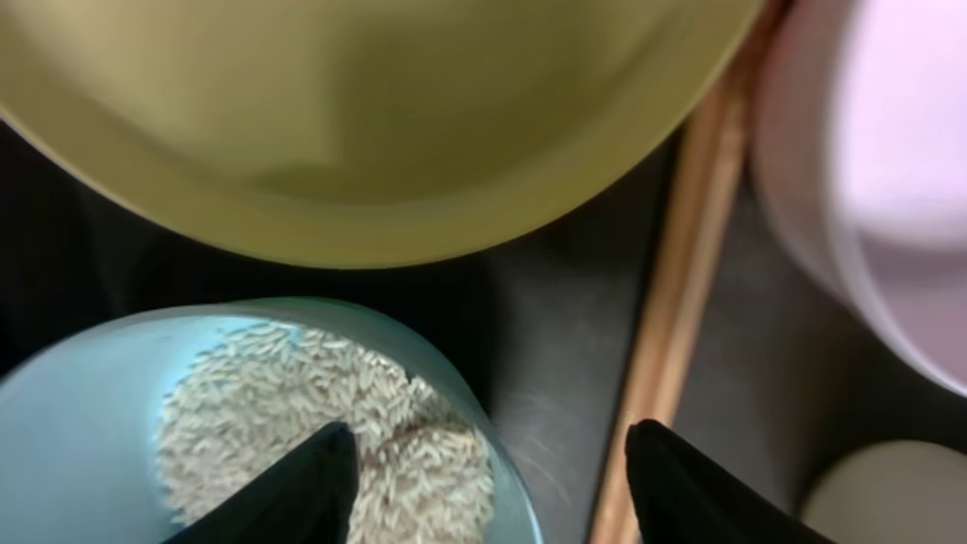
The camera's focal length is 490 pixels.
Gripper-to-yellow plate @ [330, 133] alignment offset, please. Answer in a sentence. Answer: To line the gripper up with the yellow plate, it should move 4.0 cm left and 4.9 cm up.
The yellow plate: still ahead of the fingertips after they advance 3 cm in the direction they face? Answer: yes
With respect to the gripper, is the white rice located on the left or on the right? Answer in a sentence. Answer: Compared with the jaws, the white rice is off to the left.
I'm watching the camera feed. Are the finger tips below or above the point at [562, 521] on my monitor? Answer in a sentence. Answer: The finger tips appear above the point at [562, 521] in the image.
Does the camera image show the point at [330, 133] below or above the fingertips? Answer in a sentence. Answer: In the camera image, the point at [330, 133] is above the fingertips.
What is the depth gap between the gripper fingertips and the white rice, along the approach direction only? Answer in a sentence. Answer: Along the tool axis, the white rice sits beyond the tool tip by 3.3 cm.
